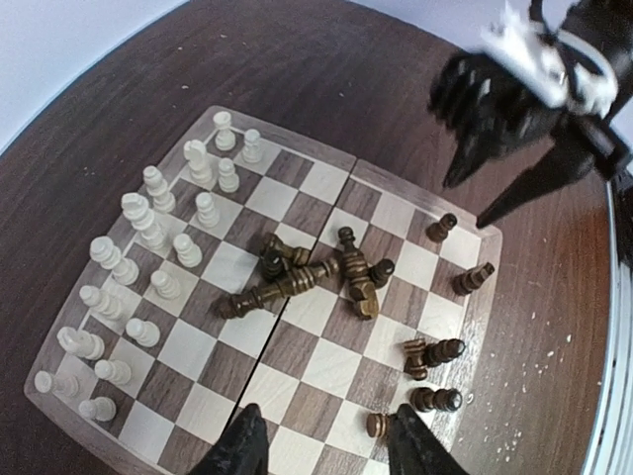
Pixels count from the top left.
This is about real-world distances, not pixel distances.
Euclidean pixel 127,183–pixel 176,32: 25.9 cm.
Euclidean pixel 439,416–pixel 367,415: 5.1 cm.
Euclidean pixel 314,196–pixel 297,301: 8.1 cm.
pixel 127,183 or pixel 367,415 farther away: Pixel 127,183.
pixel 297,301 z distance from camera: 21.4 cm.
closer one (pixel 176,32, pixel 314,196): Pixel 314,196.
